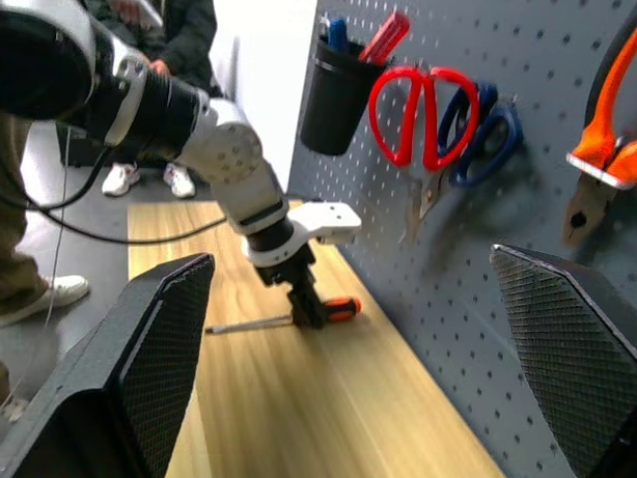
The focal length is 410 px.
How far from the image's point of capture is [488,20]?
0.350m

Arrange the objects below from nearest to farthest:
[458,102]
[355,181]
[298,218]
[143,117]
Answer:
1. [143,117]
2. [458,102]
3. [298,218]
4. [355,181]

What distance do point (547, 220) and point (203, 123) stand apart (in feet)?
0.888

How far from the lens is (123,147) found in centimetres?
29.1

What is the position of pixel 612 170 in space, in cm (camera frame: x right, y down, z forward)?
(17.4, -4.1, 24.0)

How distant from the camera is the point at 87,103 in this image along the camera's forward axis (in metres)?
0.256

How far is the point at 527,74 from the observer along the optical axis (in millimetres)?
318

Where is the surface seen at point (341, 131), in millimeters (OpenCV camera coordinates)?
(27, -123, 466)

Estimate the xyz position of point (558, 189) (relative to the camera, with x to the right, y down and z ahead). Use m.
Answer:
(0.177, -0.037, 0.300)

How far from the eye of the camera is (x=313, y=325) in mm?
474

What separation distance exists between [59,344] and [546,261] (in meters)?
1.357

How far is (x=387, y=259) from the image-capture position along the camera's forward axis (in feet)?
1.732

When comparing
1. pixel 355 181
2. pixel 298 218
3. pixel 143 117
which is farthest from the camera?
pixel 355 181

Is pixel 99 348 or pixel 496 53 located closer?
pixel 99 348

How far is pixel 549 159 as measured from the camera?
0.305 metres

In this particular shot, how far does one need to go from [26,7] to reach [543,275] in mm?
267

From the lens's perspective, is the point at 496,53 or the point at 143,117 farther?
the point at 496,53

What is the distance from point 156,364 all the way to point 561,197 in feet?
1.026

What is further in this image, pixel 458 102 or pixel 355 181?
pixel 355 181

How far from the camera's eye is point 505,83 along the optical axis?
337mm

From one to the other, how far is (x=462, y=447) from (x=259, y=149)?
1.065 ft

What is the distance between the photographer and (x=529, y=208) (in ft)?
1.064

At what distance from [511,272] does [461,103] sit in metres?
0.285
